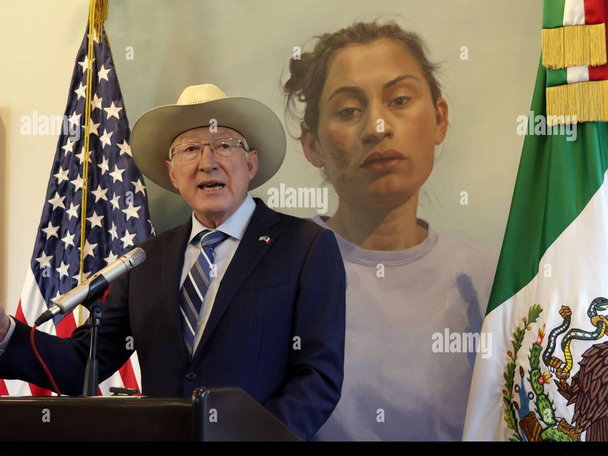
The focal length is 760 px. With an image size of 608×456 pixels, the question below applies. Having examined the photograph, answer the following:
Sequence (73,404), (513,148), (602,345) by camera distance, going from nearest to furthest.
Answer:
(73,404) < (602,345) < (513,148)

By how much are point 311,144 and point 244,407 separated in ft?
5.57

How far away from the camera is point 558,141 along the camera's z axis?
2.41m

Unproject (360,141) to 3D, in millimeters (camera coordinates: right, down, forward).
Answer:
(206, -315, 2782)

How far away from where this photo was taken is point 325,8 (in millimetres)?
2905

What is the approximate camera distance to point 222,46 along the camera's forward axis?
9.94ft

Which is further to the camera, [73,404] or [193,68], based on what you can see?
[193,68]

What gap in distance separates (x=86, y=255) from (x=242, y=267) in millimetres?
1015

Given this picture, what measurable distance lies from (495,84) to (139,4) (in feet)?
4.96

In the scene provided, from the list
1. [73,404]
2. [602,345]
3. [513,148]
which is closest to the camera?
[73,404]

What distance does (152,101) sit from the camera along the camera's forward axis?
10.2 feet

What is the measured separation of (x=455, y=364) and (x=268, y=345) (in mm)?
799

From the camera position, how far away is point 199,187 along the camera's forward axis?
2339 mm

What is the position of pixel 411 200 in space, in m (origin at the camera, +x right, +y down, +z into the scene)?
(0.39, -0.10, 2.74)

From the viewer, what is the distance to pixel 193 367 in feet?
6.98

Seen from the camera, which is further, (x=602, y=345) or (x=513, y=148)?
(x=513, y=148)

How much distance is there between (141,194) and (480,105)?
1316mm

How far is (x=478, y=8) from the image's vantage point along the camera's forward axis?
107 inches

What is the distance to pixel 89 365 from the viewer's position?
161 cm

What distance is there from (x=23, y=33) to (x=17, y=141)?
0.49 meters

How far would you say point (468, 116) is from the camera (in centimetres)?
269

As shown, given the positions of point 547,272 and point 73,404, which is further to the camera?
point 547,272

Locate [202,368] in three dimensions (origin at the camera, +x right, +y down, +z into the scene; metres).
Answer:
(-0.29, 0.39, 2.13)
